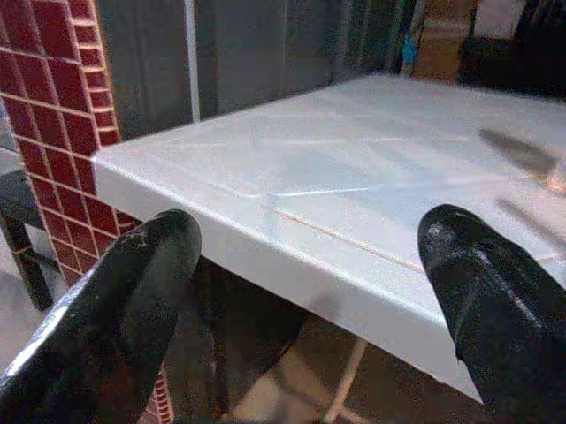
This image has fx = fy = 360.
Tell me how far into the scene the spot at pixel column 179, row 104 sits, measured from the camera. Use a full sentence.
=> The distance from the camera to the spot at pixel column 179, row 104 comes out to 41.1 centimeters.
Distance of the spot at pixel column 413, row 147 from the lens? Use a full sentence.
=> The spot at pixel column 413, row 147 lies at roughly 39.7 centimeters from the camera.
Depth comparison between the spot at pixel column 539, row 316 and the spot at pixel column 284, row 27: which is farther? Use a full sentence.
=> Ranking the spot at pixel column 539, row 316 and the spot at pixel column 284, row 27 by depth, the farther comes out as the spot at pixel column 284, row 27.
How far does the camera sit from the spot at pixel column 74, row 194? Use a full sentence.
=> The distance between the lens and the spot at pixel column 74, row 194 is 41.9 centimeters.
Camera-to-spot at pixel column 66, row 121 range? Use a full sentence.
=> From the lens, the spot at pixel column 66, row 121 is about 36.3 centimeters away.
